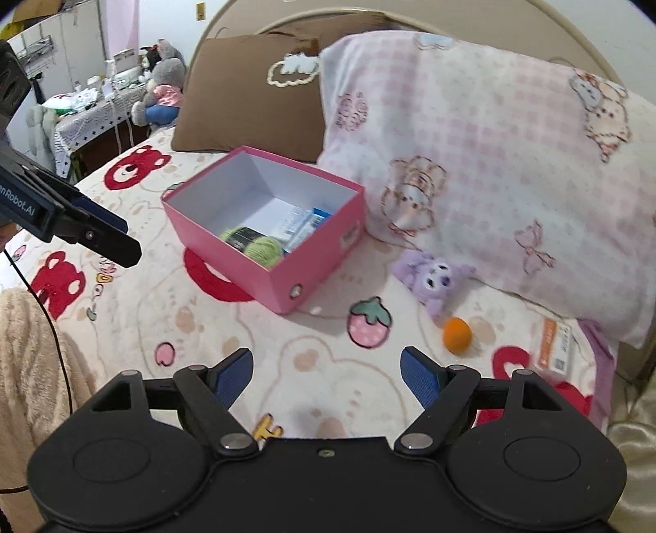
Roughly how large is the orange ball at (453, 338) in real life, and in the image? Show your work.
True span ≈ 4.1 cm
Edges: (445, 347), (468, 324)
Apparent span = √((468 − 445)² + (347 − 324)²) = 33 px
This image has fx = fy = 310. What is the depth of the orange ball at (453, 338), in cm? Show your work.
Distance from the camera = focal length × true span / apparent span = 310 × 4.1 / 33 = 38.5 cm
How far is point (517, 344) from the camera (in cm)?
37.1
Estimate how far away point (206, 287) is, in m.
0.472
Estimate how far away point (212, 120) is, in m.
0.703
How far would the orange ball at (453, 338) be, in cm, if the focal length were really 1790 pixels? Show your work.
Distance from the camera = focal length × true span / apparent span = 1790 × 4.1 / 33 = 222.4 cm
